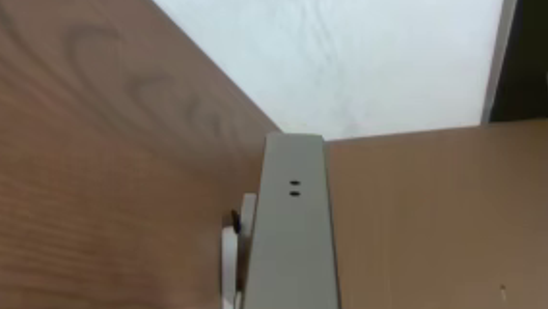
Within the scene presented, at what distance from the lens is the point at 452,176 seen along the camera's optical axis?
1151mm

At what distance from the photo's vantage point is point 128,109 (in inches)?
22.75

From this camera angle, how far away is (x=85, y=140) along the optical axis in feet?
1.647

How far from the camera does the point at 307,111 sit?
1.050 m

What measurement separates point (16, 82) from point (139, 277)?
0.746 feet

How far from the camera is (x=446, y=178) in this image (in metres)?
1.152

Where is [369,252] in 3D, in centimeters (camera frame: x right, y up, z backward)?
(17.6, -17.9, -116.5)

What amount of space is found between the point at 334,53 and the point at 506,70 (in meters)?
0.510

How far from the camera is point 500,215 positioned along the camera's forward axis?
110.7 centimetres

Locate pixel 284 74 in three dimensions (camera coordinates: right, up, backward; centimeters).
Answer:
(1.5, 11.3, -88.0)

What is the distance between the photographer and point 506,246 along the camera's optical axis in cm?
109.2

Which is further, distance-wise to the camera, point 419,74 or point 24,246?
point 419,74

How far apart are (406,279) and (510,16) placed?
1.859ft

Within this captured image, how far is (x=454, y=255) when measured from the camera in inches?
43.98

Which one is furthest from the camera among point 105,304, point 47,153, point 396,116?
point 396,116

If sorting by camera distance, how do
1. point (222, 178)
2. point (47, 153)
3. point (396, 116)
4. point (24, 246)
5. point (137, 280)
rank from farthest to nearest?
point (396, 116) → point (222, 178) → point (137, 280) → point (47, 153) → point (24, 246)

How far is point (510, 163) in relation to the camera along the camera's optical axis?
1124 mm

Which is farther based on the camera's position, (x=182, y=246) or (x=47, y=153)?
(x=182, y=246)

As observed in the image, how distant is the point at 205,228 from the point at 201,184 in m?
0.053

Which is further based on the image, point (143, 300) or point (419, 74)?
point (419, 74)

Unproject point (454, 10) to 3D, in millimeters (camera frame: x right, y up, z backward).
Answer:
(202, 161, -694)

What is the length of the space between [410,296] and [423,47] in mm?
511

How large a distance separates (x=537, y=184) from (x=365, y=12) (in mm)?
586
